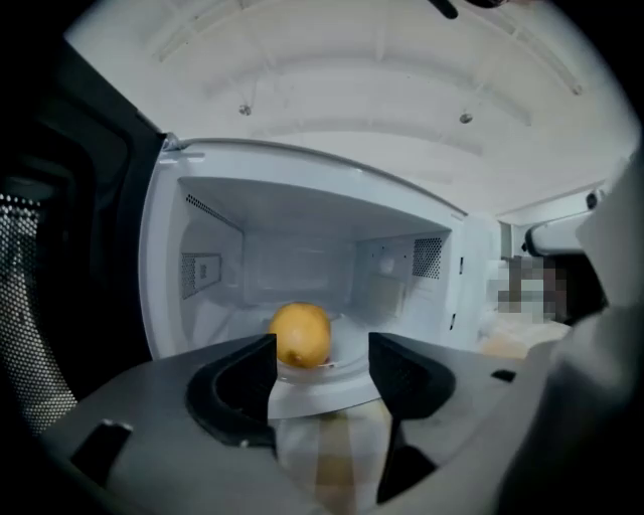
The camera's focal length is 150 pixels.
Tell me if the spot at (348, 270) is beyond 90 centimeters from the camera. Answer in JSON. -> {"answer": false}
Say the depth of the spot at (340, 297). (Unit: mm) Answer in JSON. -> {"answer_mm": 399}
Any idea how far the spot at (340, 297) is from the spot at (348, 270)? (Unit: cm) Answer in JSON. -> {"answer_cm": 7.7}
